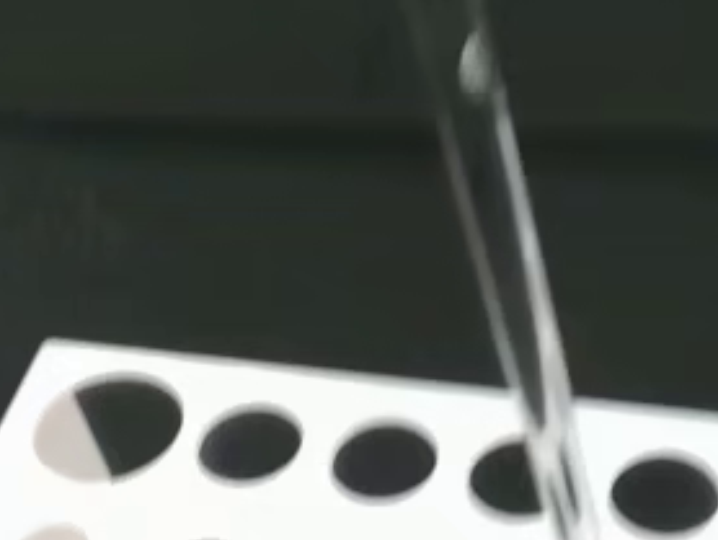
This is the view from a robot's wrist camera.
Ranking the point at (207,83) and the rod at (507,306) by depth, the farther comes out as the point at (207,83).
The distance from the point at (153,73) to the rod at (507,306) is 37.3 centimetres.
Taking depth into account, the point at (27,264) and the point at (207,83) are 9.5 centimetres apart.
The point at (391,60) has a depth from the camera of 54.8 centimetres.
